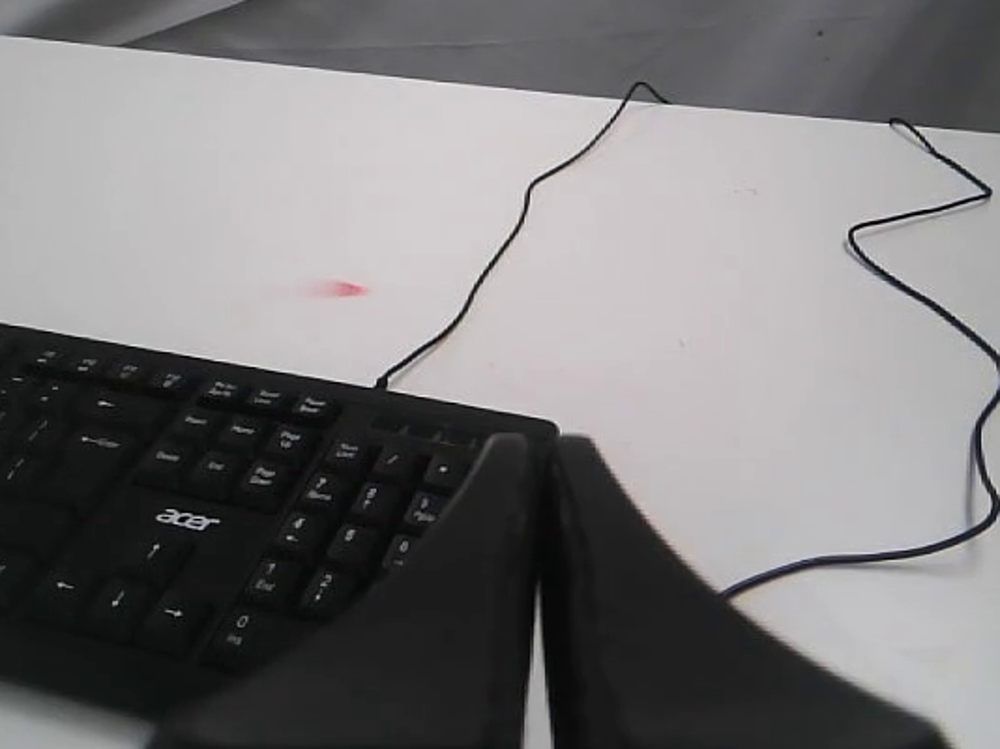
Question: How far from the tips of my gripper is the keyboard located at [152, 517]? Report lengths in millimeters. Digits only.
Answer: 241

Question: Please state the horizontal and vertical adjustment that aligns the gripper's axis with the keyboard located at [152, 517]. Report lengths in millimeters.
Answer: 129 to the left / 110 down

